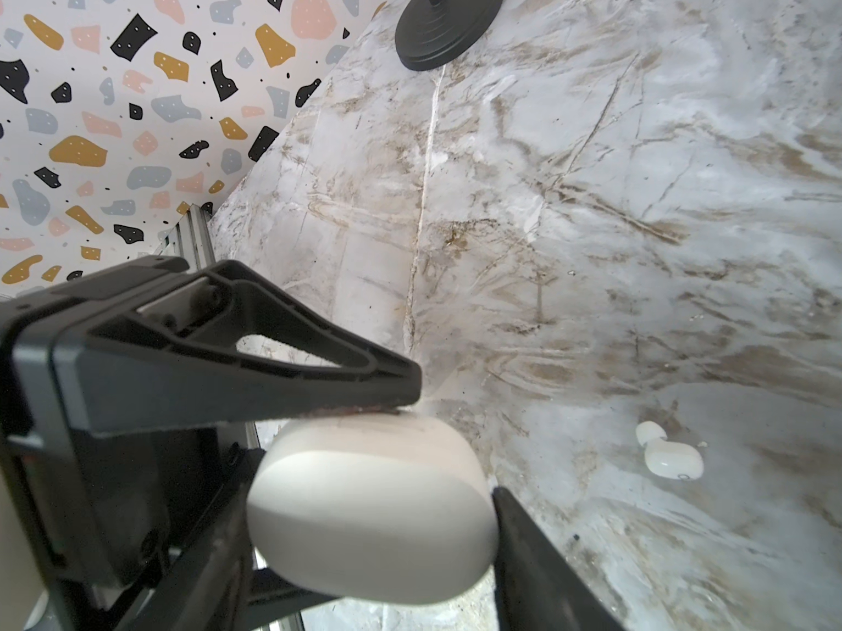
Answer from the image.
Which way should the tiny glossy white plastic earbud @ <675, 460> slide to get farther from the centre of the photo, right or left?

Right

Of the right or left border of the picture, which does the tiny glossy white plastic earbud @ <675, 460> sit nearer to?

Right

